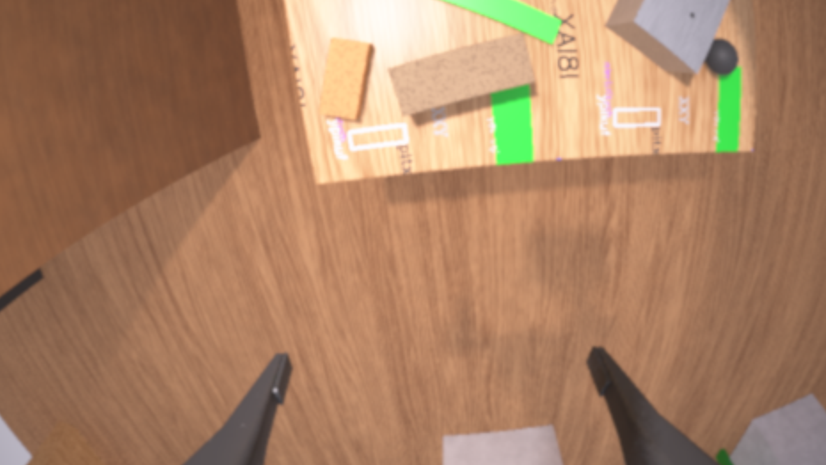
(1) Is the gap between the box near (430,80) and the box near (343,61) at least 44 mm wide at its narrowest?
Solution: no
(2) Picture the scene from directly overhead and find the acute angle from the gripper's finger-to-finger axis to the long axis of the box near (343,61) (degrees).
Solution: 78°
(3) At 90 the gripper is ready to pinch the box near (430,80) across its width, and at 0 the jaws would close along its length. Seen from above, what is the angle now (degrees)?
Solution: 16°
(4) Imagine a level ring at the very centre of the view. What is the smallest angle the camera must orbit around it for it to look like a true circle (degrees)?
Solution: 24°
